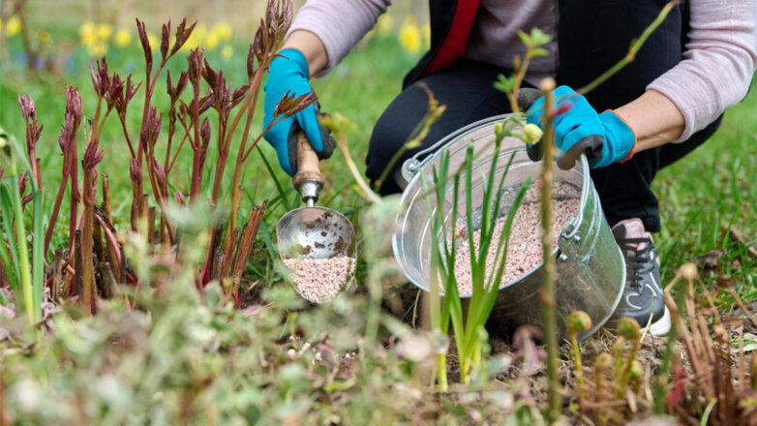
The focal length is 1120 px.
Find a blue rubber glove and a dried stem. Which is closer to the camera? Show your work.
Blue rubber glove: pixel (304, 119), depth ~ 165.2 cm
Dried stem: pixel (548, 253), depth ~ 109.7 cm
Depths: 109.7 < 165.2
Answer: dried stem
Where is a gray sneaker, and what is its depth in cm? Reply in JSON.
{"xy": [641, 279], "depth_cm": 162.4}
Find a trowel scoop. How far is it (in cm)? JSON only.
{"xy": [312, 218], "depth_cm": 161.2}
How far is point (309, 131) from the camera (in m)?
1.65
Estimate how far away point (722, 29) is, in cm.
159.1
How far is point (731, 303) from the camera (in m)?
1.68
